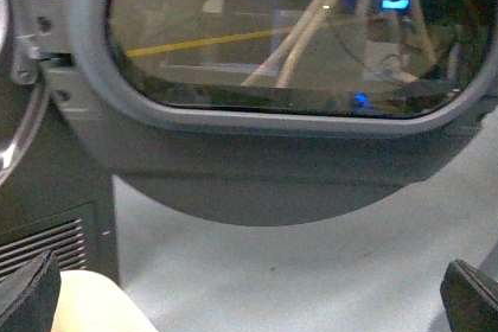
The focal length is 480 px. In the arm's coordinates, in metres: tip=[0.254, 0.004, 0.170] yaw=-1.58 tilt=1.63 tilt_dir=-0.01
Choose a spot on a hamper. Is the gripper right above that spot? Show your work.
Hamper: at (102, 331)
Where the gripper would land: below the picture
Error right in the picture: about -0.108 m
Error up in the picture: about 0.298 m
Picture right, in the arm's axes = (cos(yaw), sin(yaw)) = (cos(-1.58), sin(-1.58)) = (-0.009, -1.000)
Picture up, in the arm's axes = (-sin(yaw), cos(yaw)) = (1.000, -0.009)
Move = error right * picture right + error up * picture up = -0.108 * (-0.009, -1.000) + 0.298 * (1.000, -0.009) = (0.299, 0.105) m
New position = tip + move = (0.254, 0.004) + (0.299, 0.105) = (0.553, 0.109) m
Distance to move = sqrt(0.299^2 + 0.105^2) = 0.317 m
Lined up (within 0.02 m)? 0.317 >= 0.02, so no
